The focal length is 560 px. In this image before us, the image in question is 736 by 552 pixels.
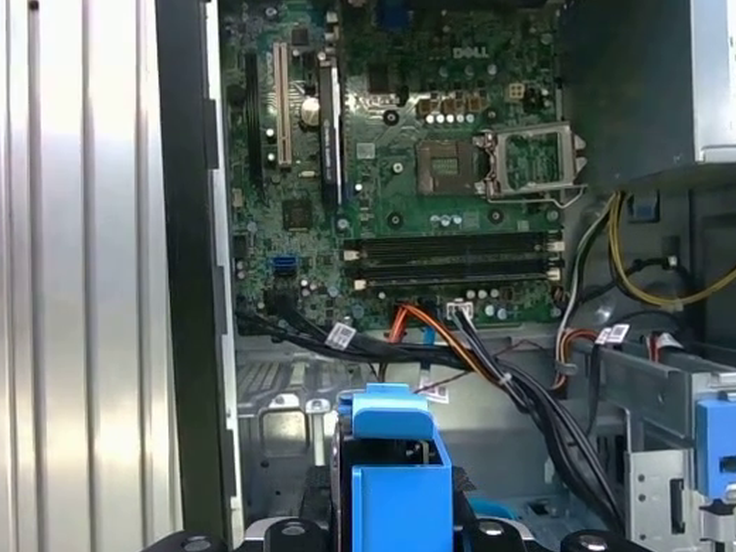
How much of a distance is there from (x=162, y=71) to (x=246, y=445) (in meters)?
0.284

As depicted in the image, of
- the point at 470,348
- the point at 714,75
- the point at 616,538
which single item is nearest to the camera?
the point at 616,538

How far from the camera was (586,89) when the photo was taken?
400 mm

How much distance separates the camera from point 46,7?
41.8 centimetres

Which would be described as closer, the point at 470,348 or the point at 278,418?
the point at 470,348

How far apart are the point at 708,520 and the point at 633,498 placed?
0.131 feet

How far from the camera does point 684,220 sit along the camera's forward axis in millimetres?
448

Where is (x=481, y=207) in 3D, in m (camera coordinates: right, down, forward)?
(0.085, -0.052, 0.425)

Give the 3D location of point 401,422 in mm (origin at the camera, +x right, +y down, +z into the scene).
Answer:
(7, 33, 126)

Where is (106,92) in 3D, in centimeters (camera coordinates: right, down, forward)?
(-20.1, -14.1, 42.1)

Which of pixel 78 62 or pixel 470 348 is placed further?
pixel 78 62

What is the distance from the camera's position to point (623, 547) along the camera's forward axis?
0.358 feet

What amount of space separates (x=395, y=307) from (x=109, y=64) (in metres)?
0.287

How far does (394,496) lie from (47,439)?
40.2 centimetres

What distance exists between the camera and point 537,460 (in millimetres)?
451

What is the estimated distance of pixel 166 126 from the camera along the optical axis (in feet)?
0.809

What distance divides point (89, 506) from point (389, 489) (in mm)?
400

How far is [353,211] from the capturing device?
0.417 m

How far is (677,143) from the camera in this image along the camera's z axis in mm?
301

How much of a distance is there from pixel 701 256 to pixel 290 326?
316 mm

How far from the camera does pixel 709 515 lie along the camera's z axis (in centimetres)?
28.5

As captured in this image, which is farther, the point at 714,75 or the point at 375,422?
the point at 714,75

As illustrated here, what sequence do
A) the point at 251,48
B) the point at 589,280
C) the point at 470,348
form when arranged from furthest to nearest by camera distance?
the point at 589,280
the point at 251,48
the point at 470,348
